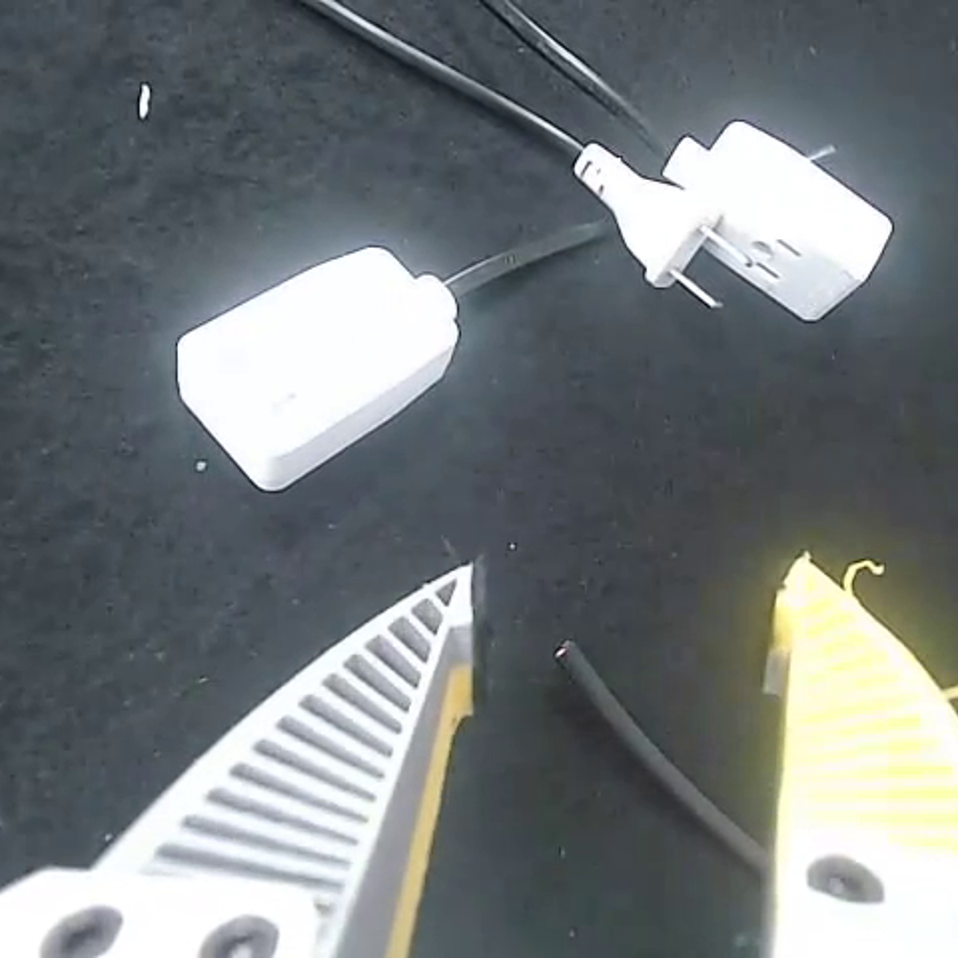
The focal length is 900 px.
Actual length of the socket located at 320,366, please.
5.5 cm
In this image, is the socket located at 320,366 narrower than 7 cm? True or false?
true
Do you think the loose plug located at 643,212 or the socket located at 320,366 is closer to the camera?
the socket
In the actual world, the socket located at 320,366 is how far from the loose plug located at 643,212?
9.0 cm
